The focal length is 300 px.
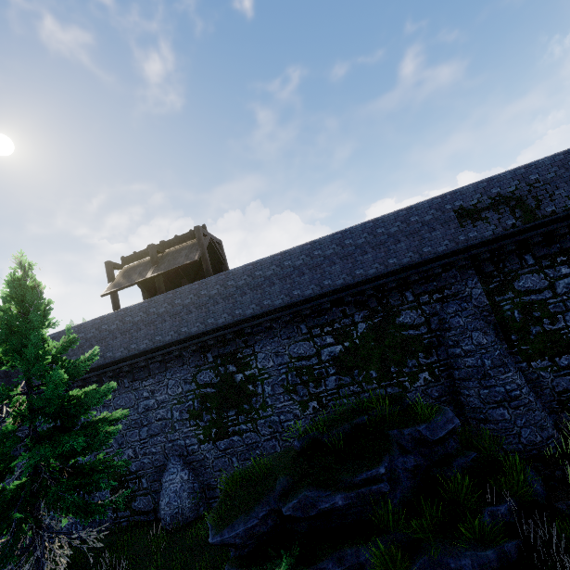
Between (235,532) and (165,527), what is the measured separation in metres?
7.60

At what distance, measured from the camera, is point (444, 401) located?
40.9ft

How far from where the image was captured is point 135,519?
14644 millimetres

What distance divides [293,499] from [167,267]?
1240cm

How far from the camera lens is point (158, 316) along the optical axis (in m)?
15.3

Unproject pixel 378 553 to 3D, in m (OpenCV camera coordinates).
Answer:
(2.07, 5.95, 6.57)

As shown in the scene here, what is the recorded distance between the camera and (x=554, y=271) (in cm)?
1226

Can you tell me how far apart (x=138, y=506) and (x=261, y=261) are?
13.6 m

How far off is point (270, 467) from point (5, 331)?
28.3 feet

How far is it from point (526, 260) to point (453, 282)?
296 centimetres

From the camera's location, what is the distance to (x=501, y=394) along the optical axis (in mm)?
10738

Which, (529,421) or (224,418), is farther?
(224,418)

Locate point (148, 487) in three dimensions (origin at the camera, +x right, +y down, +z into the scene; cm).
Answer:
(-681, 1008, 1472)

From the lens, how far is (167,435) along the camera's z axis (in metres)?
14.9

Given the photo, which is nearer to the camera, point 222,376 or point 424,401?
point 424,401

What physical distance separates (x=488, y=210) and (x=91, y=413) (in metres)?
16.4

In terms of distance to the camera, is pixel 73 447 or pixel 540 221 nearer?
pixel 73 447

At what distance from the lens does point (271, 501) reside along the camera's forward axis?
26.7 ft

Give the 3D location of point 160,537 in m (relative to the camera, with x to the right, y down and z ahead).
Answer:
(-4.99, 10.12, 11.85)

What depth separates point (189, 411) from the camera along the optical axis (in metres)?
14.8

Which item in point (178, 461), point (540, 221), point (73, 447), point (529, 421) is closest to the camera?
point (73, 447)

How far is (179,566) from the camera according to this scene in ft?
31.9

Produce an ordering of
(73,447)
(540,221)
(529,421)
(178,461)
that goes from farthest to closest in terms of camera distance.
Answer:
(178,461) → (540,221) → (529,421) → (73,447)
